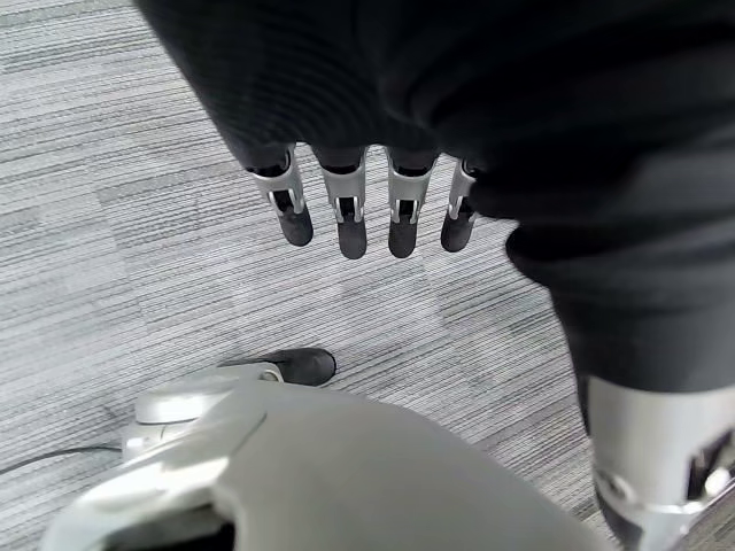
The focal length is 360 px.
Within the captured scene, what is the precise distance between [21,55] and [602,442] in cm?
77.4

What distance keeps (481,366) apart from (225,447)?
507 mm

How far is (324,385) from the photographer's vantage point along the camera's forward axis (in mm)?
546

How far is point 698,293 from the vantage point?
2.06 inches

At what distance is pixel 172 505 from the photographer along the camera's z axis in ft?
0.464

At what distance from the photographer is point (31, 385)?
18.37 inches

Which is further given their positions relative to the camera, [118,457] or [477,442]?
[477,442]

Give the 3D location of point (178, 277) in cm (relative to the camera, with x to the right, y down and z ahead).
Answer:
(-28.0, -2.7, 51.2)

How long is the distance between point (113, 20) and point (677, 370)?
0.753m

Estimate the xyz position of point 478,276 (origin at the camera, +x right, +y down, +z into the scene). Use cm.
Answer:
(17.4, -3.4, 61.0)

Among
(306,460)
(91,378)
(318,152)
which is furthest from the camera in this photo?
(91,378)

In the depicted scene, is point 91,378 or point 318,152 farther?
point 91,378

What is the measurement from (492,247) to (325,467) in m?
0.556

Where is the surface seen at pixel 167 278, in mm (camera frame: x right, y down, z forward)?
(-294, -25, 509)

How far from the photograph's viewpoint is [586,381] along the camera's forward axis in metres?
0.074

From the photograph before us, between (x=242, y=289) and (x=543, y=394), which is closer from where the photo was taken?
(x=242, y=289)

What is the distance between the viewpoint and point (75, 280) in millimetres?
485

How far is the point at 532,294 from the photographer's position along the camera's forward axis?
0.626 m

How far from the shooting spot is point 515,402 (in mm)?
602

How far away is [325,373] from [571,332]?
0.478 meters

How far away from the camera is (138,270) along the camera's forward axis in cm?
50.2

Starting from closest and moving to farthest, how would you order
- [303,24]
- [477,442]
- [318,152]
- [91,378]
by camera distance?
[303,24] < [318,152] < [91,378] < [477,442]

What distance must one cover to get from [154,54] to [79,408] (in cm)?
51.0
